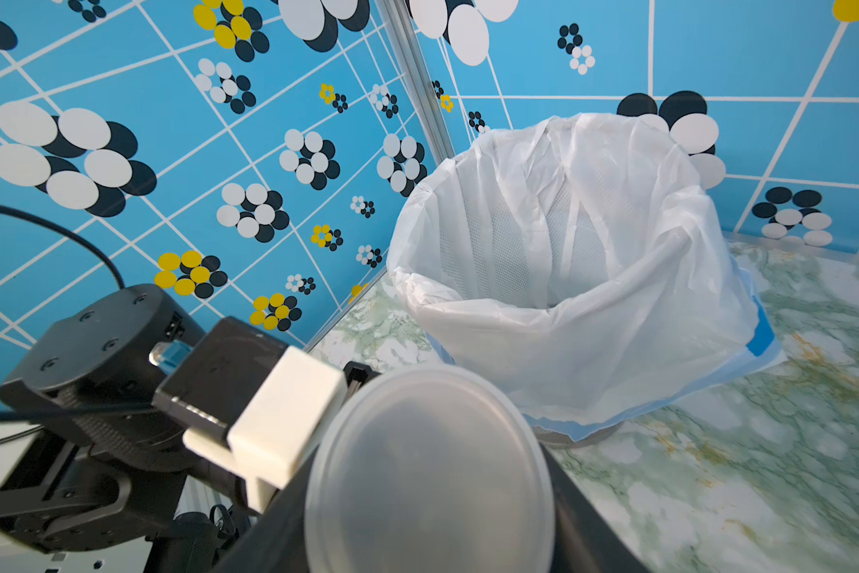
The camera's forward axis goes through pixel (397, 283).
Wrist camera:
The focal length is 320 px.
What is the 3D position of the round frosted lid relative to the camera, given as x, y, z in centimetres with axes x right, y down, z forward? (1.0, 4.8, 7.5)
